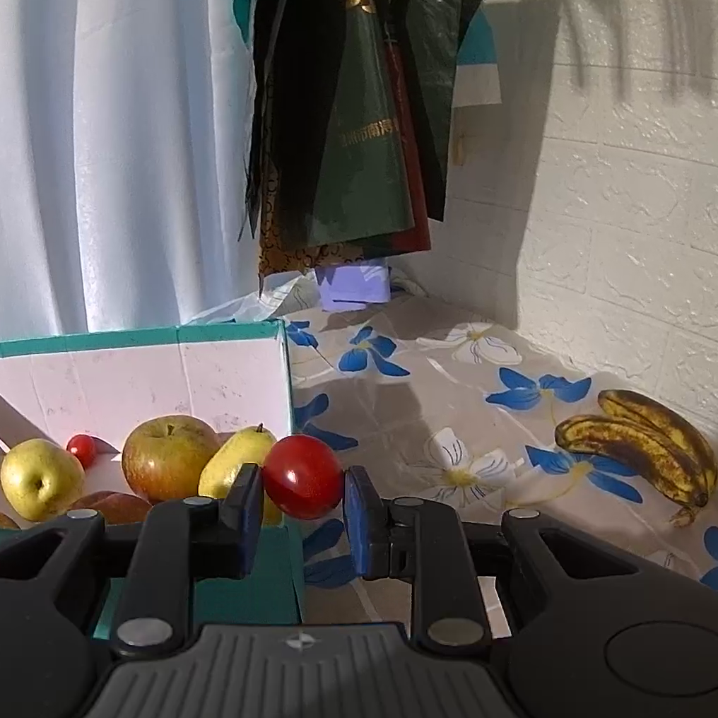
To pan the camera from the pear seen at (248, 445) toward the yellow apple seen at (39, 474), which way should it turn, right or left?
left

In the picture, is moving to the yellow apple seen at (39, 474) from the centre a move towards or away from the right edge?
away from

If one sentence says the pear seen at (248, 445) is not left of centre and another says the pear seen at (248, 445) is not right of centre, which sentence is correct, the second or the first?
the second

